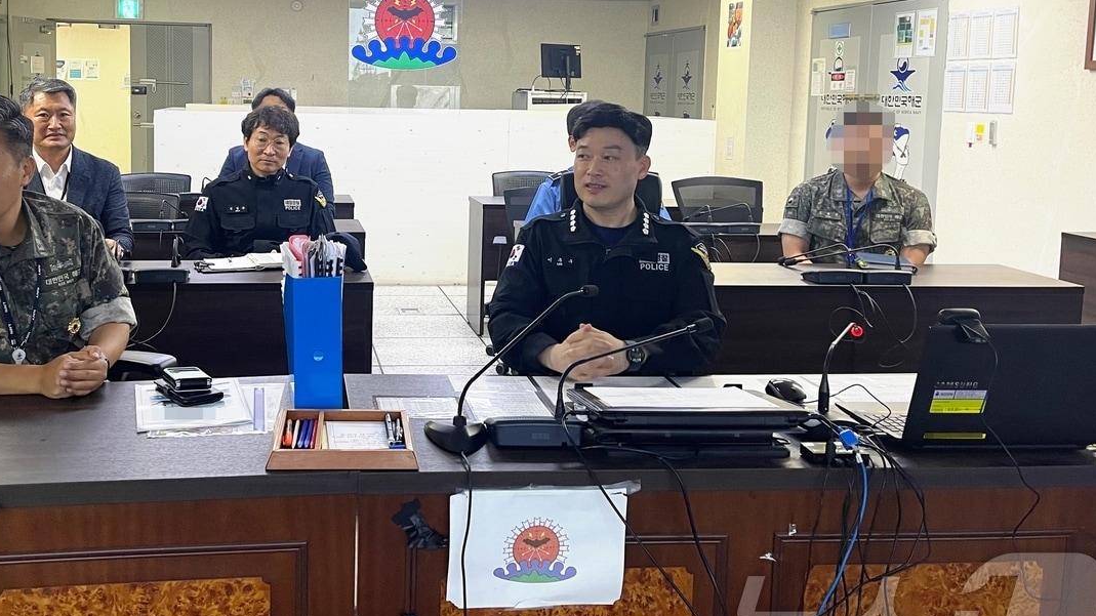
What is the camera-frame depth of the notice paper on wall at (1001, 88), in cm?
668.0
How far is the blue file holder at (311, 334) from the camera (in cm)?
195.8
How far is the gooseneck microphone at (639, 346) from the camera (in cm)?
206.8
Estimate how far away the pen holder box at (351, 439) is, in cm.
169.1
